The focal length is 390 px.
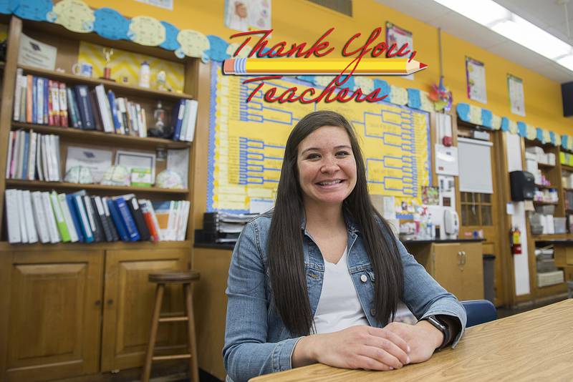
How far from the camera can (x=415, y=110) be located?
4.74m

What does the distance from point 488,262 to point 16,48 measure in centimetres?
506

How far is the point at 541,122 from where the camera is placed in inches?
258

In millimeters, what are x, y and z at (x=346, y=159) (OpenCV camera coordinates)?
(193, -103, 1259)

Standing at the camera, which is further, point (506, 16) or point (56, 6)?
point (506, 16)

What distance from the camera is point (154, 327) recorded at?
2.58 m

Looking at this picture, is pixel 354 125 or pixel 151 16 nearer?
pixel 151 16

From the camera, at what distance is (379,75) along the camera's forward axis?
12.3 feet

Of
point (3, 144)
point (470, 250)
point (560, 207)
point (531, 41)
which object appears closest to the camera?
point (3, 144)

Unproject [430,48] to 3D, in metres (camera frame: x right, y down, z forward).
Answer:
(1.86, -1.85, 5.05)

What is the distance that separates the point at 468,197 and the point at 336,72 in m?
2.81

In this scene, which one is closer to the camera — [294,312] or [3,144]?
[294,312]

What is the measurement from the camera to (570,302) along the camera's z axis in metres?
1.40

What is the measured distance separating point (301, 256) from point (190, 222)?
217 cm

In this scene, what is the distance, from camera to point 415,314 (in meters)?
1.20

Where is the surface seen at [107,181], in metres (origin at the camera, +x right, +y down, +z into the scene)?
(-1.35, -0.07, 2.94)

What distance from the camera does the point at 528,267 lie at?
576 cm

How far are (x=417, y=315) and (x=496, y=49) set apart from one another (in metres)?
5.88

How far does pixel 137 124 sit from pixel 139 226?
806 mm

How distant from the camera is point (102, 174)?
3.07 m

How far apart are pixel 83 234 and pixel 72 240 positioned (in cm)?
7

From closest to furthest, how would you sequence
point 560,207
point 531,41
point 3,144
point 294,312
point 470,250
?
point 294,312, point 3,144, point 470,250, point 531,41, point 560,207

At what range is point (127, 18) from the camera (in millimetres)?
3053
